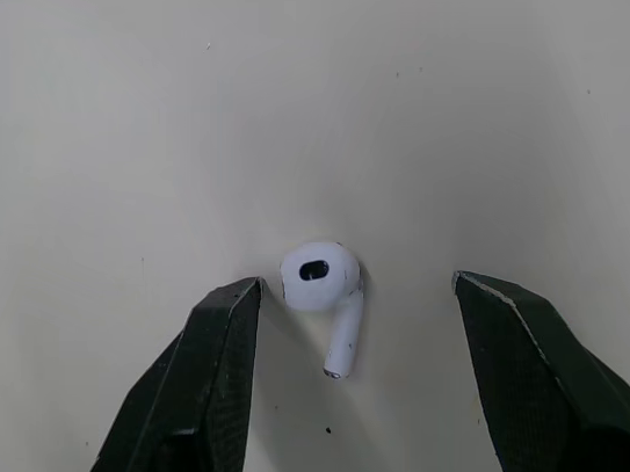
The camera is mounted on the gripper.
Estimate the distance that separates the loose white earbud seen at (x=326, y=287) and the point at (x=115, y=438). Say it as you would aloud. Two inches.
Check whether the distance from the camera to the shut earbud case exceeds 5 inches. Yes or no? Can't see any shut earbud case.
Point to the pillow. No pillow in this image.
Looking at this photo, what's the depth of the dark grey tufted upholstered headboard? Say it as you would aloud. Can't see any dark grey tufted upholstered headboard.
